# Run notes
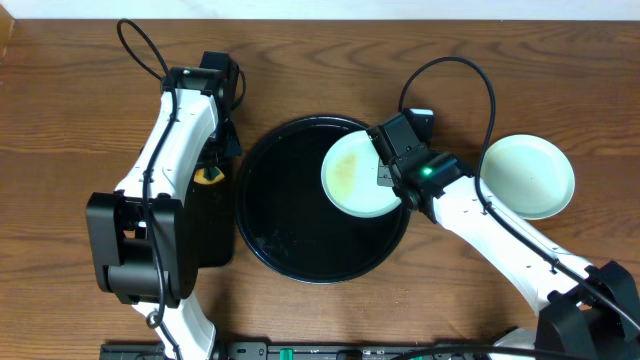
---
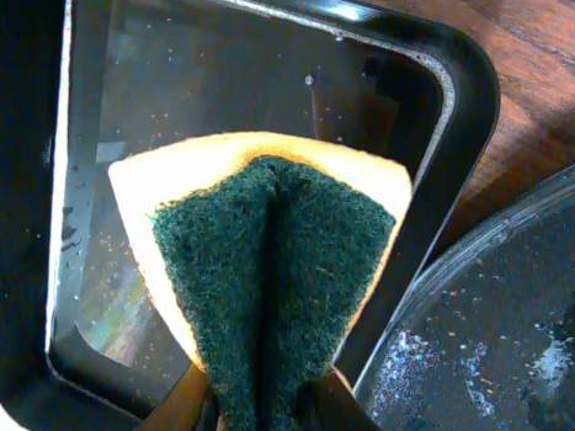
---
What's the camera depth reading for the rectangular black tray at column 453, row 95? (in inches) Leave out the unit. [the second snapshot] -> 6.2
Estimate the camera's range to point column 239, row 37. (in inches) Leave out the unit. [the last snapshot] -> 6.6
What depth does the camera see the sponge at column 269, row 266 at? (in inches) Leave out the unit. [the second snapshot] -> 3.0
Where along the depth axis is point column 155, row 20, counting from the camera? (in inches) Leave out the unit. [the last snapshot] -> 6.8
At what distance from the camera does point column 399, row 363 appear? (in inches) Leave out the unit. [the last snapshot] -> 7.8
